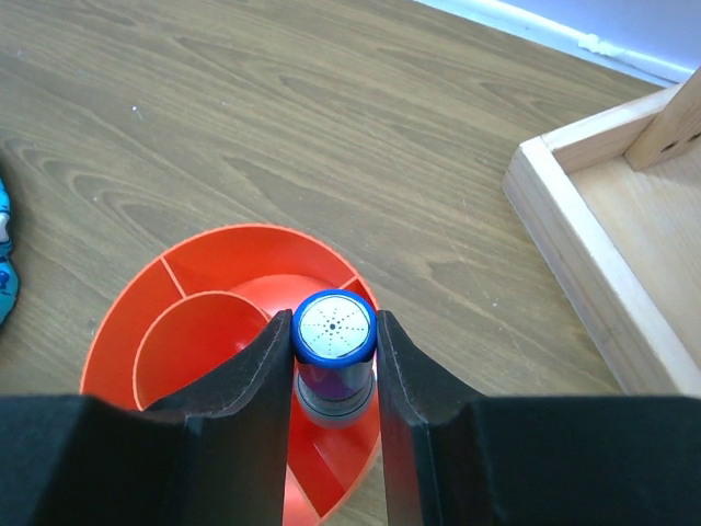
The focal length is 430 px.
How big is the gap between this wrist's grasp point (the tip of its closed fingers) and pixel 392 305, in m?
0.15

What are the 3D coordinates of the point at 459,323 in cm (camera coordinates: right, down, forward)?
(7.2, 4.0, 29.2)

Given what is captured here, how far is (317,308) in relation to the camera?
0.14 metres

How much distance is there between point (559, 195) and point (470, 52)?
7.47 inches

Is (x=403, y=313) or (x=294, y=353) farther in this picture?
(x=403, y=313)

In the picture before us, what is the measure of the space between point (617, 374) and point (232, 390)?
0.27 metres

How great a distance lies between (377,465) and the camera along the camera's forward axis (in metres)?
0.26

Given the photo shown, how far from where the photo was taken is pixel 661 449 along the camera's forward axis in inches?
1.23

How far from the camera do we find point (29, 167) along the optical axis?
1.206 ft

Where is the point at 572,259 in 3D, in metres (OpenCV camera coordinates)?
(0.138, -0.004, 0.269)

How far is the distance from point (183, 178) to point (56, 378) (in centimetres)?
17.4

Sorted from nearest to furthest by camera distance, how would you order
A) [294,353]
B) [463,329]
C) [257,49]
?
[294,353] → [463,329] → [257,49]

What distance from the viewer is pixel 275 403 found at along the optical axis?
0.09 metres

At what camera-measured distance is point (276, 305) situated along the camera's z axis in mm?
260

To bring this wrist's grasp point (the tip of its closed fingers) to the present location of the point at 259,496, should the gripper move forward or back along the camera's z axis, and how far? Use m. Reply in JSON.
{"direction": "back", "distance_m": 0.070}

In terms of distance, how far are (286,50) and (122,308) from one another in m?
0.30

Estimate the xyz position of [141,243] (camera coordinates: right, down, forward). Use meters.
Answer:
(-0.164, -0.017, 0.331)

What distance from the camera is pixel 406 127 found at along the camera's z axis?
0.35 m

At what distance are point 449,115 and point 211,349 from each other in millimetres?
266

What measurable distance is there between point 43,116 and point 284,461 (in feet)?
1.41

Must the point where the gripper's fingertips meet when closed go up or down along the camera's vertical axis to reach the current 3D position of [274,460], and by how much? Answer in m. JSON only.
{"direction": "down", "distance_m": 0.022}

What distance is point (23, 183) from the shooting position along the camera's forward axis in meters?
0.36

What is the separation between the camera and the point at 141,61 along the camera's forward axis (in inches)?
15.94

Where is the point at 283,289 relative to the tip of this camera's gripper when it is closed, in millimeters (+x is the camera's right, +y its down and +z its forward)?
(-37, -5, 113)

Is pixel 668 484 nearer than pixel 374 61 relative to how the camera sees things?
Yes

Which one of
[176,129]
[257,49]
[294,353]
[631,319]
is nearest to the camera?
[294,353]

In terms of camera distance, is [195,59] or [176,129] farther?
[195,59]
